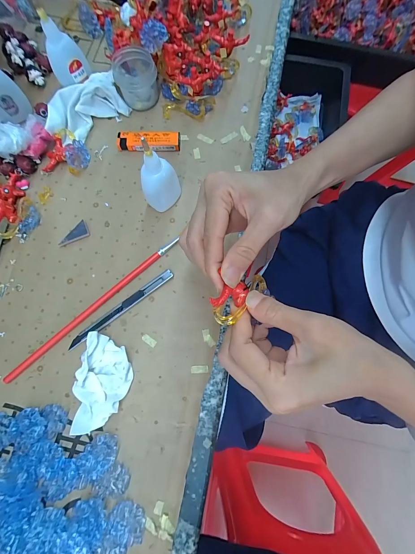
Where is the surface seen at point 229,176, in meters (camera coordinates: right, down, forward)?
(0.017, -0.076, 0.197)

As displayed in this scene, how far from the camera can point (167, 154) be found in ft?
1.123

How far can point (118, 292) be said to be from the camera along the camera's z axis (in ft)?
0.993

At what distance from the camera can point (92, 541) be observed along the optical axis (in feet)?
0.790

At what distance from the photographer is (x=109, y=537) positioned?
24.6 cm

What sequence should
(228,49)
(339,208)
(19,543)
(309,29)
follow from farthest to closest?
(309,29)
(339,208)
(228,49)
(19,543)

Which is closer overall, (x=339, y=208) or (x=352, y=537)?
(x=339, y=208)

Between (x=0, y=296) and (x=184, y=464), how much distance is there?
0.915 feet

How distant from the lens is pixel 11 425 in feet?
0.879

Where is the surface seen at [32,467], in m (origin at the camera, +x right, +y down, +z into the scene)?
(-0.170, 0.184, 0.252)

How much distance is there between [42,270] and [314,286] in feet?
1.251

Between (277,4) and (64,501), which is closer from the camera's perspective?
(64,501)

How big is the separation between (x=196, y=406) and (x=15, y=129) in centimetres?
37.9

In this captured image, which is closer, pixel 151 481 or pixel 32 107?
pixel 151 481

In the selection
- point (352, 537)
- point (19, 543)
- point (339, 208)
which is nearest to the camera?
point (19, 543)

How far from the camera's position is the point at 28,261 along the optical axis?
1.033ft

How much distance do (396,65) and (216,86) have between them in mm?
552

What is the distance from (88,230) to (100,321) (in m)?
0.112

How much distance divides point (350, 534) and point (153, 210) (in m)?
0.747

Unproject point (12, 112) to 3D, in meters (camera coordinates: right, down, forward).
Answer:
(-0.258, -0.217, 0.344)

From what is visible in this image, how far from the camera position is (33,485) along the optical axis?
24.9 cm

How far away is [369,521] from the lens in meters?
1.591

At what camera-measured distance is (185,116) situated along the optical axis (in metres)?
0.358
